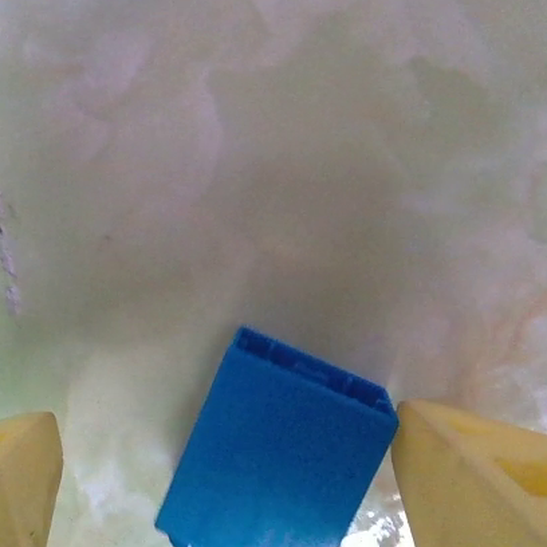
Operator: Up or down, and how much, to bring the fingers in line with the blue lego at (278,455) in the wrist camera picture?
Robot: 2 mm down
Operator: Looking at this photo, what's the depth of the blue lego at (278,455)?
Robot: 91 mm
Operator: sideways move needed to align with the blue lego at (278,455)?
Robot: 9 mm to the right
